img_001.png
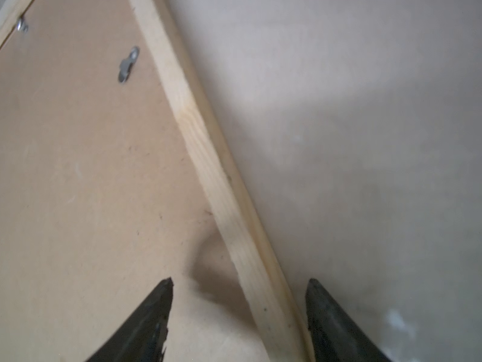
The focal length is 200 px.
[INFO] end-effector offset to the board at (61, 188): Left: 135 mm / up: 10 mm / forward: 78 mm
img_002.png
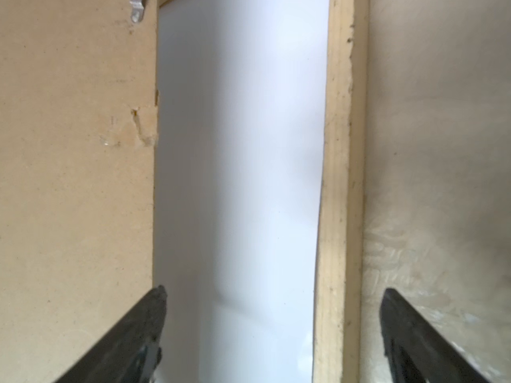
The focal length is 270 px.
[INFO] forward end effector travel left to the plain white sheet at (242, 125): 129 mm
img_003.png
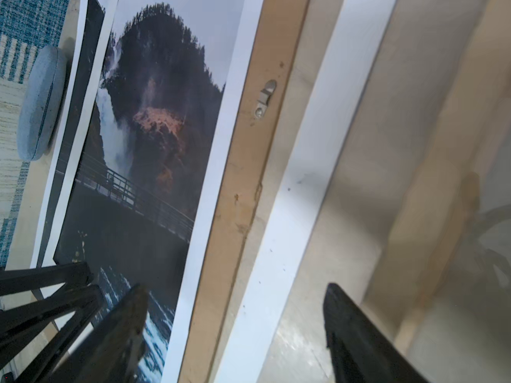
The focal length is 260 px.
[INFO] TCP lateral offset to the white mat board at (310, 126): Right: 43 mm
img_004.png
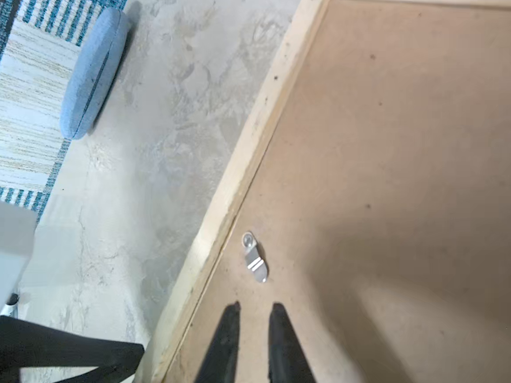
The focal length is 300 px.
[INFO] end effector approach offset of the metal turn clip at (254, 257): 41 mm
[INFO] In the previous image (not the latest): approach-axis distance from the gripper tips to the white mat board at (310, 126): 71 mm
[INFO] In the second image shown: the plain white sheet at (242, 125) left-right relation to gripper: Left
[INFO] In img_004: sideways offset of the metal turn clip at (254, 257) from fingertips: Right: 2 mm
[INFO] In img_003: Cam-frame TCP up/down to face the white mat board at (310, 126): Up
